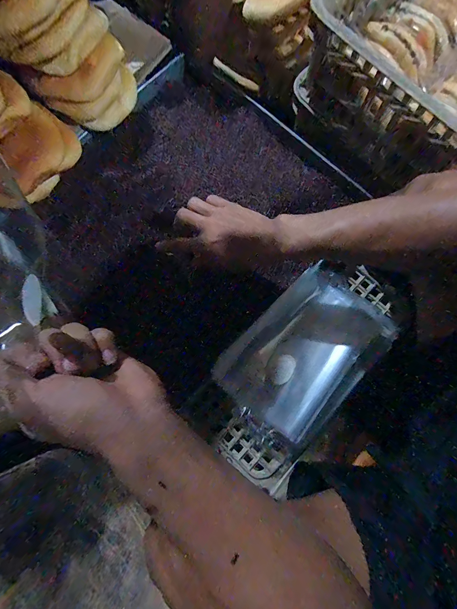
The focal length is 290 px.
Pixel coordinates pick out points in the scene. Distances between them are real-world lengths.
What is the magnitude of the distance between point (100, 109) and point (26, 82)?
3.85 inches

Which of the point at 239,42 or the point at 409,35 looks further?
the point at 239,42

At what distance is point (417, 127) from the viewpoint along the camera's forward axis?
40.1 centimetres

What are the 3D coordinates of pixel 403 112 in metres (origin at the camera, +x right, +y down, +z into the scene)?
(0.244, -0.267, 0.405)

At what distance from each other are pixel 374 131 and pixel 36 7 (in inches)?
19.23

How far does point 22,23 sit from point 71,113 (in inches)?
4.14

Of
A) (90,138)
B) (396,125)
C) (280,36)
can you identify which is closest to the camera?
(396,125)

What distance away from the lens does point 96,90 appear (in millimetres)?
457

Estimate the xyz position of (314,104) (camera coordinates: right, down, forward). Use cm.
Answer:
(15.6, -35.8, 52.2)

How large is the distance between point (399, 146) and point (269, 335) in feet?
1.14

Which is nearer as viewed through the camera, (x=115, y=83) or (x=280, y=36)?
(x=115, y=83)

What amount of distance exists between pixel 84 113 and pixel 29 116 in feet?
0.26

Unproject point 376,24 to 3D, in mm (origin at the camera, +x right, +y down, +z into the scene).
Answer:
(236, -446, 465)

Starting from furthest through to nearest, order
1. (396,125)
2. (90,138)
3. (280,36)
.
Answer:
(280,36), (90,138), (396,125)

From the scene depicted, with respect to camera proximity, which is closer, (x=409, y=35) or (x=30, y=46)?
(x=30, y=46)

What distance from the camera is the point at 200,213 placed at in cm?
37.6

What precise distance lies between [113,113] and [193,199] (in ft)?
0.80

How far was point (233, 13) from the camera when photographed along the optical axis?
551 millimetres

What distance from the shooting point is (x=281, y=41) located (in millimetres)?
545

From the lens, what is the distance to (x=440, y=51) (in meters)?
0.46

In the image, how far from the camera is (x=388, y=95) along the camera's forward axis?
408mm

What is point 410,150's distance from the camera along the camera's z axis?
428 millimetres

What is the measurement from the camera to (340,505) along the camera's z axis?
322mm
